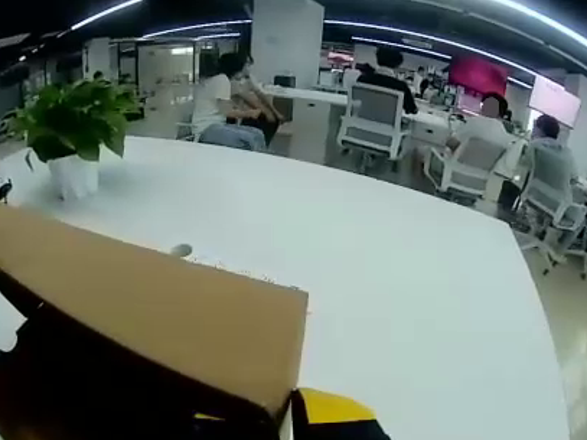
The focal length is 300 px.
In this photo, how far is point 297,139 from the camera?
125.26 inches

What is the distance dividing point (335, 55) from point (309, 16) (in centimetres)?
76.4

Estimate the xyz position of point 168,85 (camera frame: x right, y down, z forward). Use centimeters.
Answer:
(-203.0, -232.0, 444.9)

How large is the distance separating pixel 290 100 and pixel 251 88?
0.65 metres

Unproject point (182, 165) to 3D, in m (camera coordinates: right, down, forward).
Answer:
(-0.344, -0.179, 0.903)

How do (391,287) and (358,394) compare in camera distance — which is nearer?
(358,394)

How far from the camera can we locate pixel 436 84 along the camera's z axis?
3478 millimetres

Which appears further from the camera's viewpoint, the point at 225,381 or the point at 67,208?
the point at 67,208

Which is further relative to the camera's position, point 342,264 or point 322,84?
point 322,84

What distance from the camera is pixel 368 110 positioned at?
7.528ft

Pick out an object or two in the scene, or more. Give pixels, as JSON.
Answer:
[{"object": "raised lid", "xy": [134, 300]}]

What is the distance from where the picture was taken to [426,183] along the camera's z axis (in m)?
2.58

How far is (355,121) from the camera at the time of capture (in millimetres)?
2394

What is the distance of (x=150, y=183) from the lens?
77.1cm

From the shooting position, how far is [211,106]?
217.9cm

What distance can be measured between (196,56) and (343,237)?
4.96 meters

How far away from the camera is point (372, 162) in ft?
9.17

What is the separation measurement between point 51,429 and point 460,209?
99.9cm
